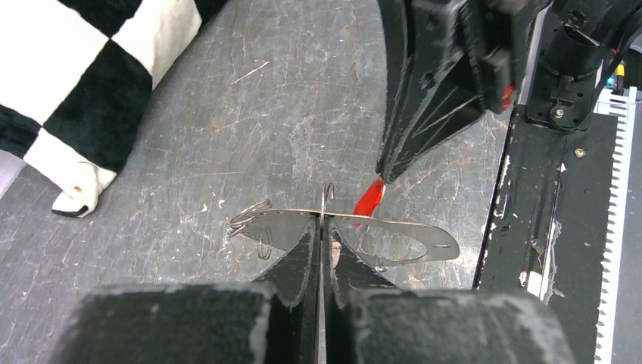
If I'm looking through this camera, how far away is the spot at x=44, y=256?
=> 46.5 centimeters
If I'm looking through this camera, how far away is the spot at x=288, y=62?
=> 52.1 centimeters
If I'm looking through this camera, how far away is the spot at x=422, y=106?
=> 18.6 centimeters
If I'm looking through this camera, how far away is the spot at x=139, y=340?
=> 3.0 centimeters
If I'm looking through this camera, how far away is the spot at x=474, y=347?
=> 3.0 centimeters
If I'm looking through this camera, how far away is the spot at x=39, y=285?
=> 44.9 centimeters
